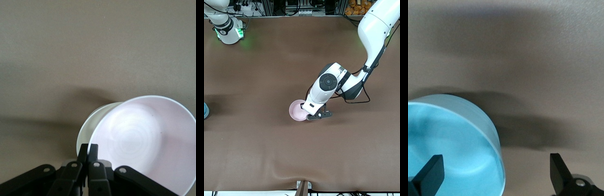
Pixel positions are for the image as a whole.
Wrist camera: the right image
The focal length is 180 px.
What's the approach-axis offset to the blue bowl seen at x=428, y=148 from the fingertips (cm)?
2.8 centimetres
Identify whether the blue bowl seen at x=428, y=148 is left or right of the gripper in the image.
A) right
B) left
B
